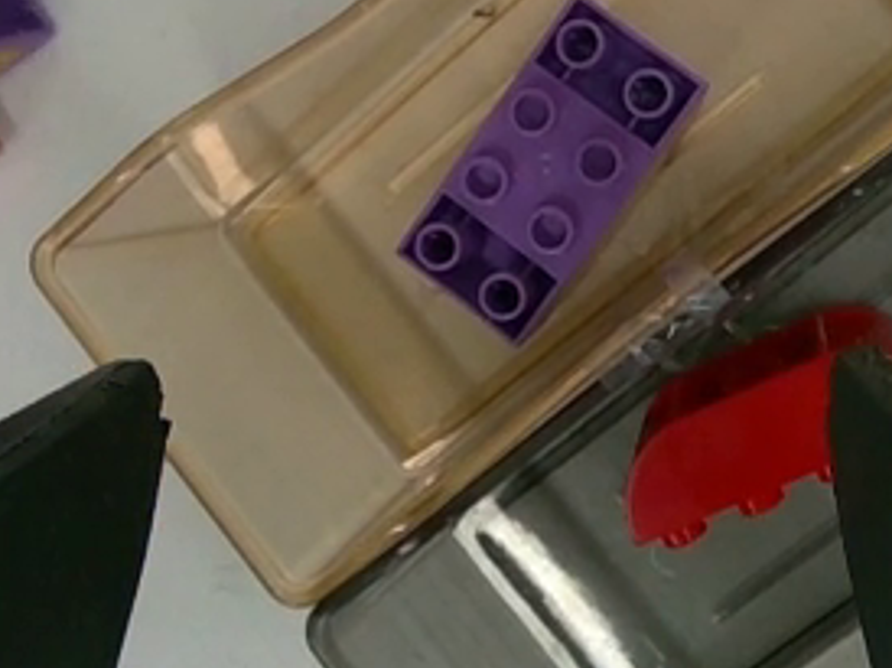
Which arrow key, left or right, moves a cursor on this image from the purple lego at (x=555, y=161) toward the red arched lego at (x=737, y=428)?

right

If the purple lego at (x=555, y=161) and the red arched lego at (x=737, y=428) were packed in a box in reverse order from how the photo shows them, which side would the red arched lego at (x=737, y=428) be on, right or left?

left

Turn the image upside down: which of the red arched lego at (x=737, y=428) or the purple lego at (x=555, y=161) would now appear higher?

the red arched lego

